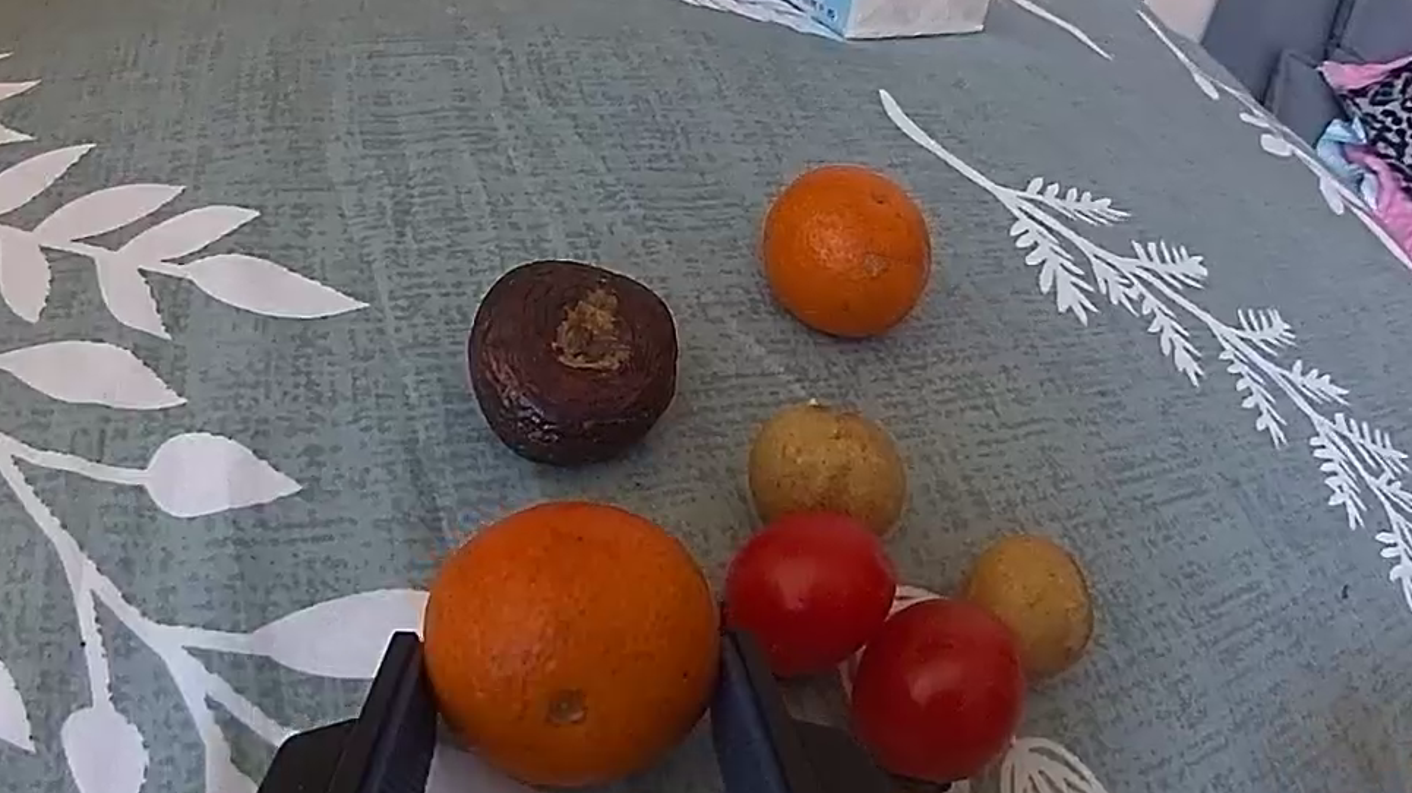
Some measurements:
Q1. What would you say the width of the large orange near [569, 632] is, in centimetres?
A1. 3.8

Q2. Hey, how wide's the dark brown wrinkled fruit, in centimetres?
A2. 3.8

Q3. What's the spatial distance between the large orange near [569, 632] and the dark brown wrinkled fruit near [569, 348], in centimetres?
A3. 6.5

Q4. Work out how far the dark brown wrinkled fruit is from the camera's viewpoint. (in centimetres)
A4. 15.9

